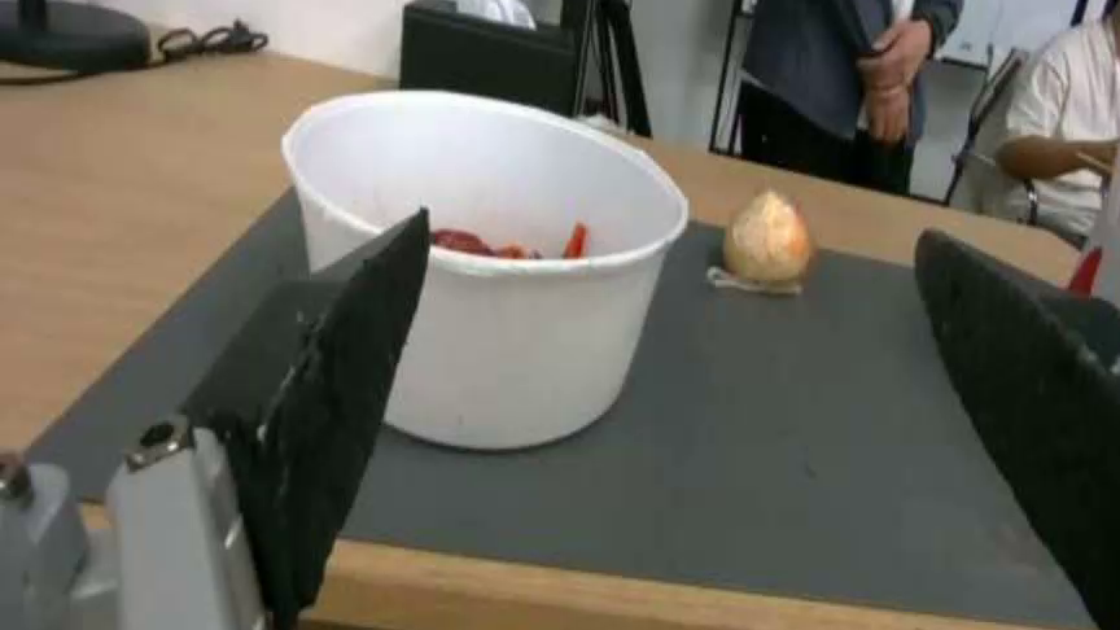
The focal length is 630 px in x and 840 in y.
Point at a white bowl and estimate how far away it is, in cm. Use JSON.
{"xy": [520, 348], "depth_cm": 29.9}
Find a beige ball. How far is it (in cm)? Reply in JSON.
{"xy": [766, 250], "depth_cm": 54.3}
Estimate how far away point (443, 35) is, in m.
0.728
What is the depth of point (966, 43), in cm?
294.8
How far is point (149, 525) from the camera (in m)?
0.066
